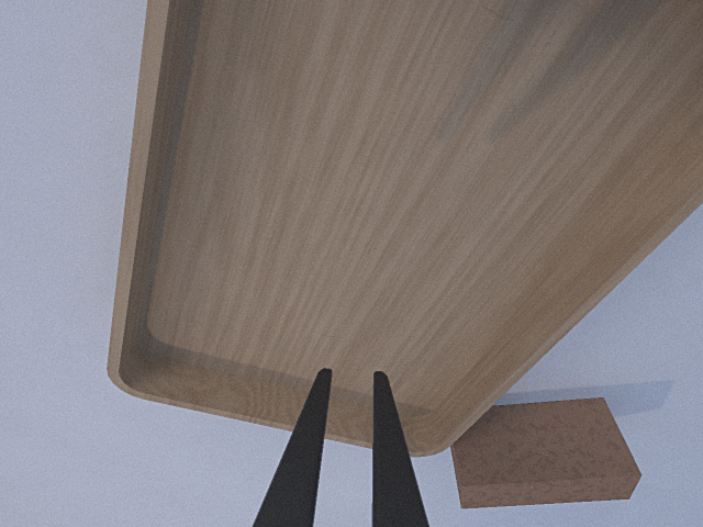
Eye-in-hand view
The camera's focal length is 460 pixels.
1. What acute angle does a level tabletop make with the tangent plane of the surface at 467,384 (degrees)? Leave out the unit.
89
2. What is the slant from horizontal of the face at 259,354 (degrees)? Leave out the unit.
0
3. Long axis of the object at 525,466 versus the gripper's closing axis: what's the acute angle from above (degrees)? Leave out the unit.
9
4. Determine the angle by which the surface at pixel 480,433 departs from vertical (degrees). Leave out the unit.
0
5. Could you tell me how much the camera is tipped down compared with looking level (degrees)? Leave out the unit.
51
